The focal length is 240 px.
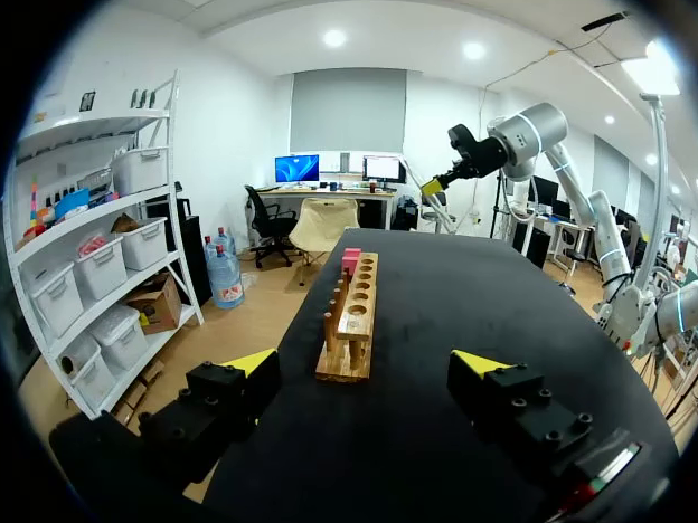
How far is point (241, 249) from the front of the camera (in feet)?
9.098

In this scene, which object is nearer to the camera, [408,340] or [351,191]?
[408,340]

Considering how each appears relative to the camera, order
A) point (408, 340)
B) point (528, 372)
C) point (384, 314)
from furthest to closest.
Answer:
point (384, 314)
point (408, 340)
point (528, 372)

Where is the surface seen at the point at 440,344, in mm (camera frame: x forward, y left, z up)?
(332, -141, -130)

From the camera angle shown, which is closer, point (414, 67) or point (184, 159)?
point (184, 159)

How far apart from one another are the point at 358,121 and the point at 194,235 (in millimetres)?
2425

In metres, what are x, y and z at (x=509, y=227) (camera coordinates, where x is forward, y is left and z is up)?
(2.451, -2.009, 0.447)

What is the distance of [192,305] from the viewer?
54.78 inches

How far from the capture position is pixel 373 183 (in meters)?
2.430

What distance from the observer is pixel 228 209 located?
241.5 centimetres

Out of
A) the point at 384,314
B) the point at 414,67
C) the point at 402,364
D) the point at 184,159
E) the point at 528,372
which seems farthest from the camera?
the point at 414,67

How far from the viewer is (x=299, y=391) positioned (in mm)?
252

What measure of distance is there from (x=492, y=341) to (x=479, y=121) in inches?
130.45

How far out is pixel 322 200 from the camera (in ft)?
7.101

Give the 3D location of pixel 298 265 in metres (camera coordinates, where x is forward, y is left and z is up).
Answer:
(2.463, 0.540, -0.040)

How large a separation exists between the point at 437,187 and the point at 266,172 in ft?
10.354

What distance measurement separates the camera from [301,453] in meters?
0.174

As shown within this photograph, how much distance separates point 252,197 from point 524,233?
303.7cm

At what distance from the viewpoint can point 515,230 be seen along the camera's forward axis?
7.905 feet

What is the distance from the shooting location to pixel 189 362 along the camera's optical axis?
110.3 cm

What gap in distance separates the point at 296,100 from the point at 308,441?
3578 mm

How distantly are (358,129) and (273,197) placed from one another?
1431 mm

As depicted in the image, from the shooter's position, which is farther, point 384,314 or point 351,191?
point 351,191
